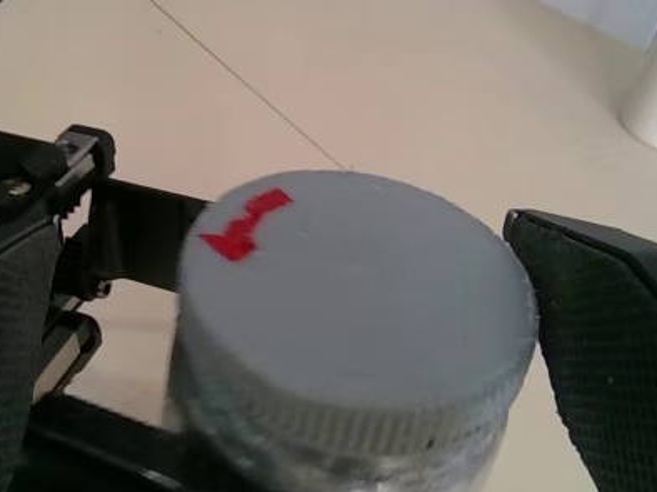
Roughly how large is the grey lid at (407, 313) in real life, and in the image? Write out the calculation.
Physical size ≈ 4.5 cm
Edges: (180, 313), (534, 313)
Size in pixels = 534 − 180 = 354 px
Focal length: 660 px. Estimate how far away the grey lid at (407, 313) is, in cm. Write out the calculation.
Distance from the camera = focal length × physical size / size in pixels = 660 × 4.5 / 354 = 8.4 cm
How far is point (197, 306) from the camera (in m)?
0.080
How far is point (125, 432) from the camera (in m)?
0.097
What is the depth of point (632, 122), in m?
0.487
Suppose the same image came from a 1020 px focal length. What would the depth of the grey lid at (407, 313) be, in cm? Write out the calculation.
Distance from the camera = focal length × physical size / size in pixels = 1020 × 4.5 / 354 = 13.0 cm
